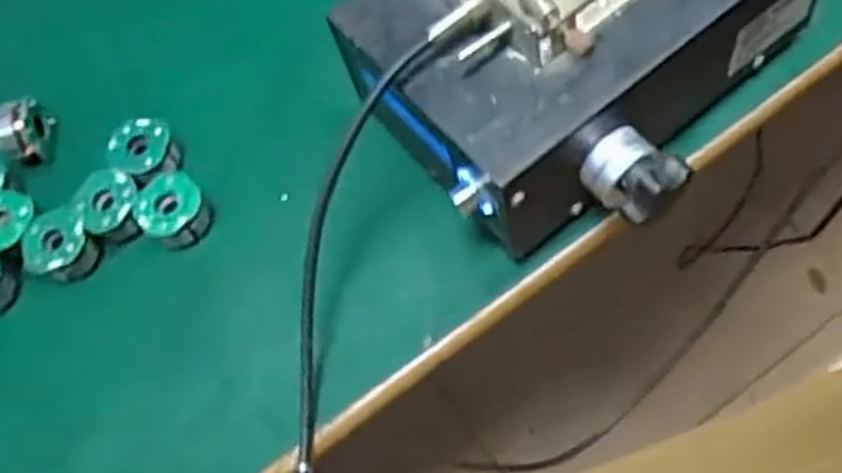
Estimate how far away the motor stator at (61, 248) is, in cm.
41.4
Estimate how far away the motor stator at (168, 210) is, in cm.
41.2
